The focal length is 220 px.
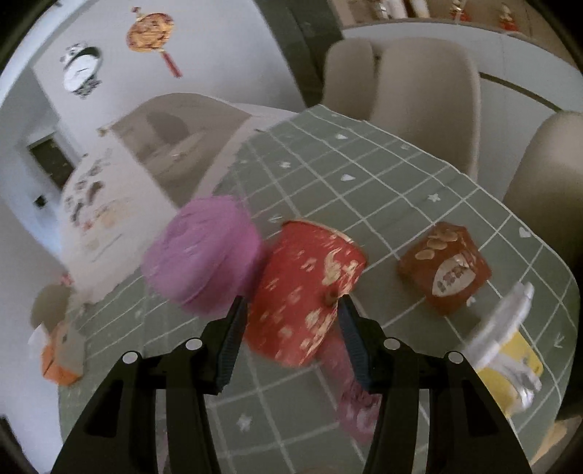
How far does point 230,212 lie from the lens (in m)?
0.137

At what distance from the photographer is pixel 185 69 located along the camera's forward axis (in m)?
1.206

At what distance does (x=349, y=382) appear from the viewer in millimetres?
117

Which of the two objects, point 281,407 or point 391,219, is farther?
point 391,219

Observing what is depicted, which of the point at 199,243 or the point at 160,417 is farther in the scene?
the point at 160,417

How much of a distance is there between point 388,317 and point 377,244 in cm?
6.7

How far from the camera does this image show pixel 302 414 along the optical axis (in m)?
0.127

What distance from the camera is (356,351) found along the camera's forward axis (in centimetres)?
8.2

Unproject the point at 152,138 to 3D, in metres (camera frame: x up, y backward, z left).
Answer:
(0.262, -0.431, 0.342)

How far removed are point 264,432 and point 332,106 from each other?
134.6 centimetres

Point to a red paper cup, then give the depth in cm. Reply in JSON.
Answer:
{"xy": [305, 291], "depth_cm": 12.1}

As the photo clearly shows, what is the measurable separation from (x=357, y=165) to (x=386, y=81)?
63.9 centimetres

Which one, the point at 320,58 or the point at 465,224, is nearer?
the point at 465,224

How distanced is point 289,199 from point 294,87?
195.9 centimetres

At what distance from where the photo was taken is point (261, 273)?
0.149 m

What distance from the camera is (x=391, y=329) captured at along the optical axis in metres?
0.142

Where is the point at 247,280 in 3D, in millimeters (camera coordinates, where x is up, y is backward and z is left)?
(-23, -146, 29)

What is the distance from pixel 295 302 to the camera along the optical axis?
121 mm
